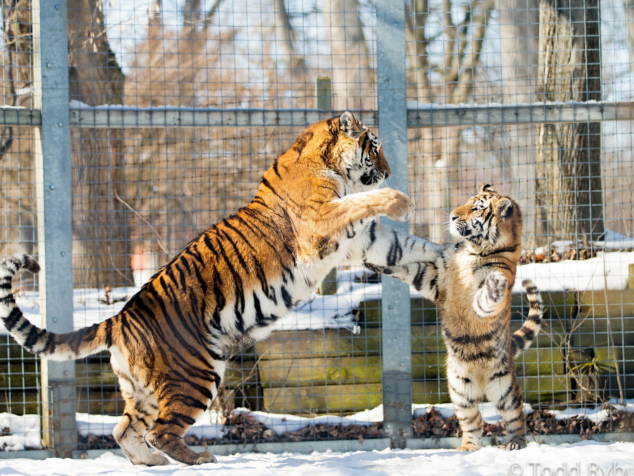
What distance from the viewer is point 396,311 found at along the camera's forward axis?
27.1ft

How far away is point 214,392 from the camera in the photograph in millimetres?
6520

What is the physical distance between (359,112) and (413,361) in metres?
2.25

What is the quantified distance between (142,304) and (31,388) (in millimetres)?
2673

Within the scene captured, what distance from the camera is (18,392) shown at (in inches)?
353

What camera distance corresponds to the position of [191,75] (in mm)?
22740

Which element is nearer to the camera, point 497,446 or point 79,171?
point 497,446

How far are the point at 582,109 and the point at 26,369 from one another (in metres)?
4.85

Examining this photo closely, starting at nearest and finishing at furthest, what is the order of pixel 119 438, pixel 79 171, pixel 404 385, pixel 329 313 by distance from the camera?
pixel 119 438 → pixel 404 385 → pixel 329 313 → pixel 79 171

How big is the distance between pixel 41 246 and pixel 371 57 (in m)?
12.9

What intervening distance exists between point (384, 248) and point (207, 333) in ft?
3.83

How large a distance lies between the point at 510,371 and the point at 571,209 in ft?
18.9

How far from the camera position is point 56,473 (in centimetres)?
661

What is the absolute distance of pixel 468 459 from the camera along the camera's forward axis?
20.1 feet

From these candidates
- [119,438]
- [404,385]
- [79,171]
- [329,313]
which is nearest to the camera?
[119,438]

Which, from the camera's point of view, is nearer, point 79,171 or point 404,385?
point 404,385

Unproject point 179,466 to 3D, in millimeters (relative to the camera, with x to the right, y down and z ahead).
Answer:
(-811, 1346, 6547)

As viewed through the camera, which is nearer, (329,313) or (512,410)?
(512,410)

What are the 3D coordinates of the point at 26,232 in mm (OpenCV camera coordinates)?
(-6914, -127, 26518)

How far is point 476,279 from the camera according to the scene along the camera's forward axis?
664 centimetres

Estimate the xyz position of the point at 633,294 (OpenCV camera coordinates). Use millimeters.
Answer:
(2756, 489, 9635)

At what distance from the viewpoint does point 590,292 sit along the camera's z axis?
963 cm

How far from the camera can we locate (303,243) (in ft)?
20.8
